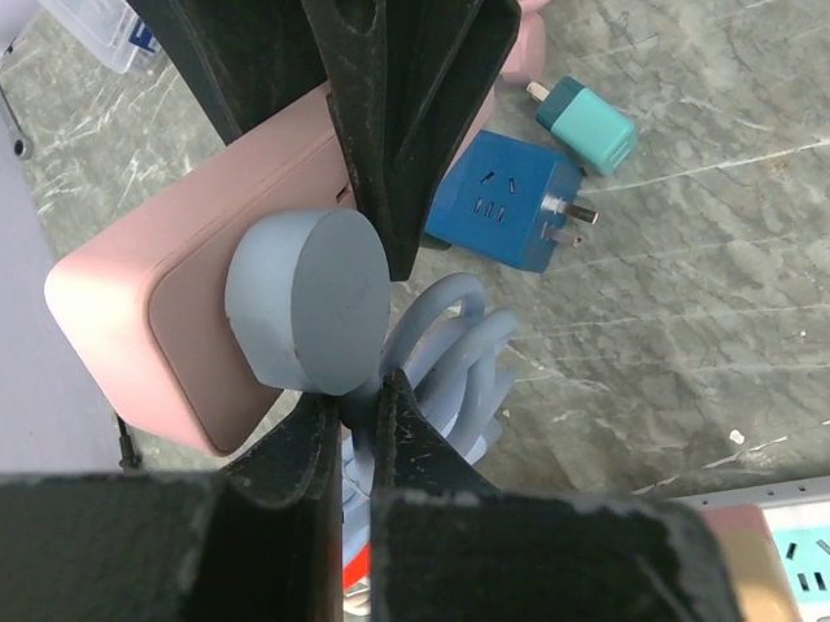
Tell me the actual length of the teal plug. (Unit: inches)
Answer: 2.1
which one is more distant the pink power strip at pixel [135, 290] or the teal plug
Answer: teal plug
